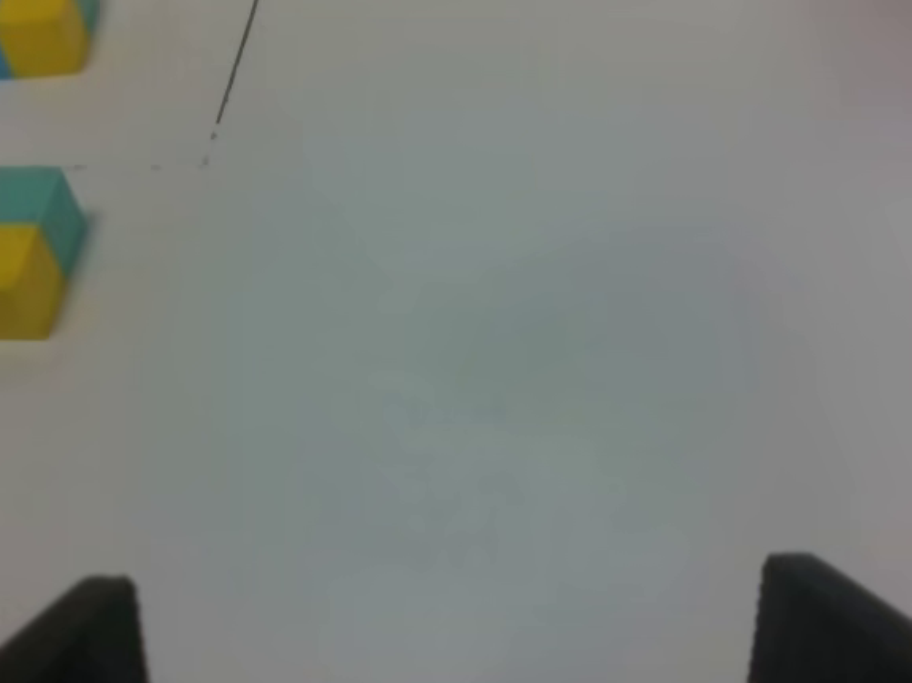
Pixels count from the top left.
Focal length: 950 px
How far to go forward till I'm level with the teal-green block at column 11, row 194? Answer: 359 millimetres or so.
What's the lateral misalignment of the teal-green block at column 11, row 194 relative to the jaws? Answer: About 189 millimetres to the left.
